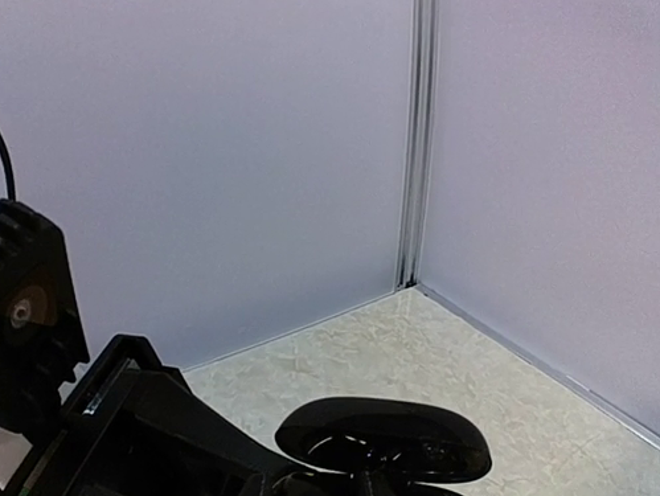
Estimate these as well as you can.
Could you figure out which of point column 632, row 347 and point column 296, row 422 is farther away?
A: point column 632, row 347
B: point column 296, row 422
A
